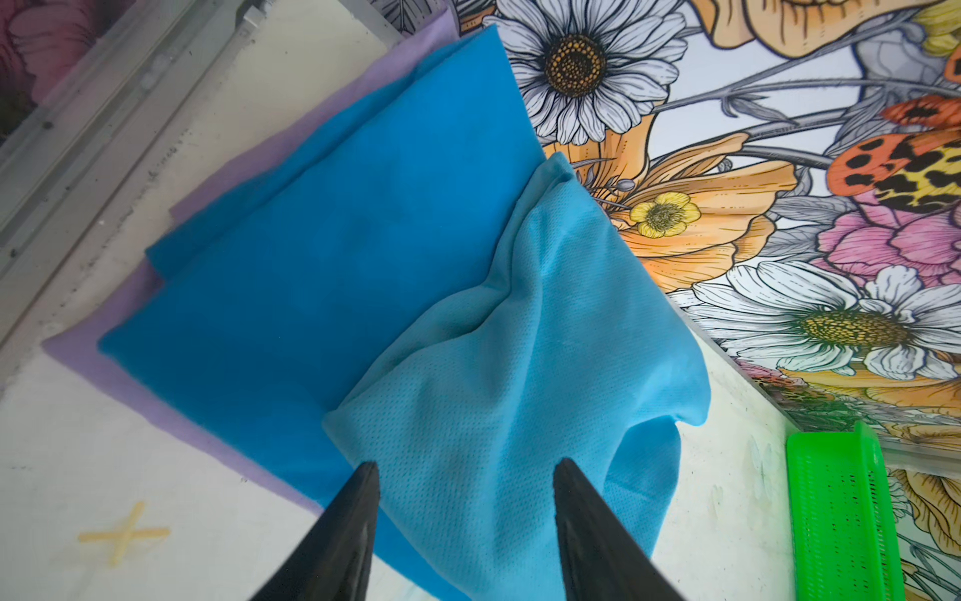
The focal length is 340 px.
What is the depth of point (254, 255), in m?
0.115
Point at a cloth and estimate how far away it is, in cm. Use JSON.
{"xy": [318, 257], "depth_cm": 12.5}
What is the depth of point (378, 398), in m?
0.110
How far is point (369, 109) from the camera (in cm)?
14.8
